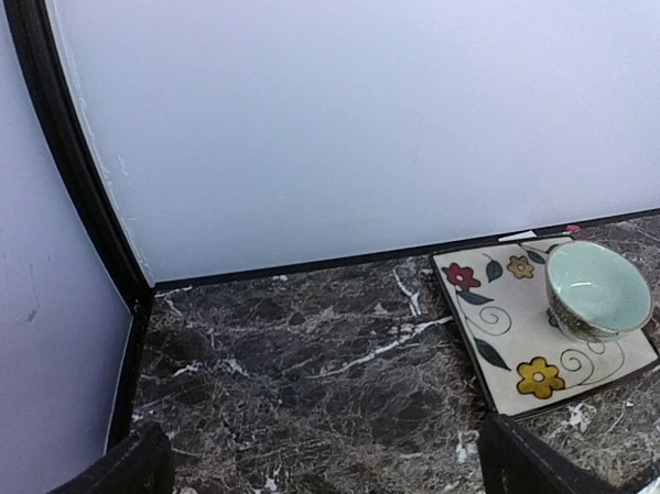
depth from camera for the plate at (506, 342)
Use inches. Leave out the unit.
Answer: 12.9
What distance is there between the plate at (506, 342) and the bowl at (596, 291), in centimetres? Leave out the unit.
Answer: 11.5
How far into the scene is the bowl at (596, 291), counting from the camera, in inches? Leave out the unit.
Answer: 12.6
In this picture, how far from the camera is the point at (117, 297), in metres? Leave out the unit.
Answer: 0.400
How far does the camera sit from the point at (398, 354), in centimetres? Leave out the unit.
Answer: 33.9
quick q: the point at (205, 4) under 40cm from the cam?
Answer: yes
